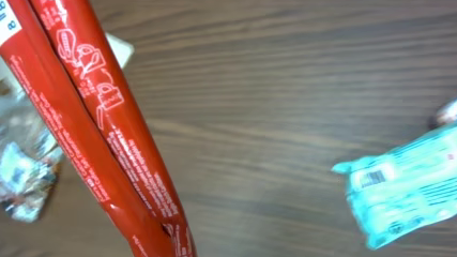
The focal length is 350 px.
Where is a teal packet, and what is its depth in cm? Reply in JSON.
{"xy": [452, 172], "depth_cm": 26.3}
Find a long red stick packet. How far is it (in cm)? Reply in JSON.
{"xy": [62, 6], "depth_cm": 7.3}
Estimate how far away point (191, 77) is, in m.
0.36
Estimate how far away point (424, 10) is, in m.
0.31
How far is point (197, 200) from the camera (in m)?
0.35
